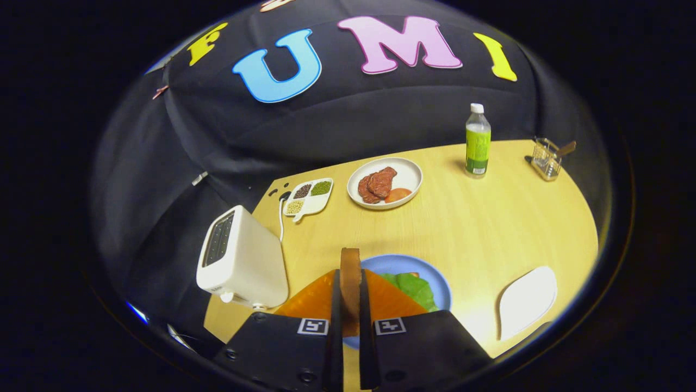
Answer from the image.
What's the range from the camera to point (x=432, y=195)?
About 40.3 centimetres.

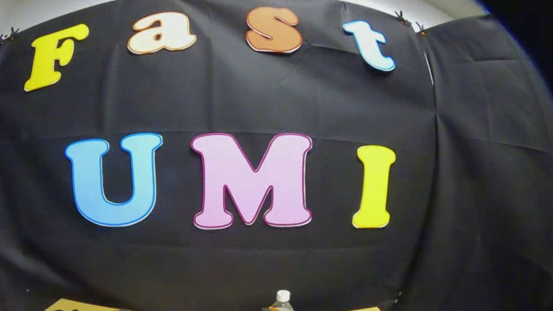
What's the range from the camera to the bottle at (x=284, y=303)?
About 50.1 centimetres.

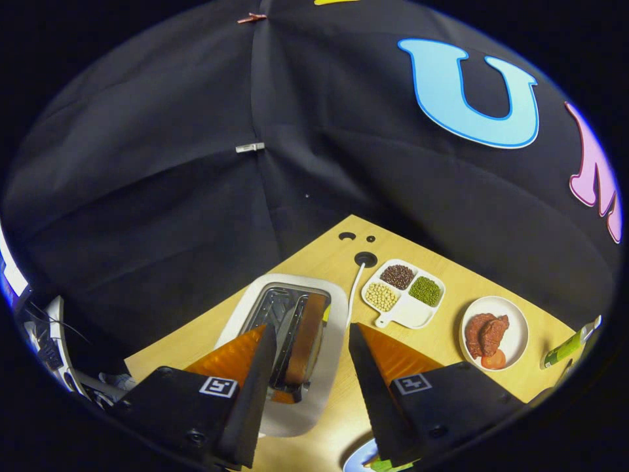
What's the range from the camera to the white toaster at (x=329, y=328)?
About 19.8 centimetres.

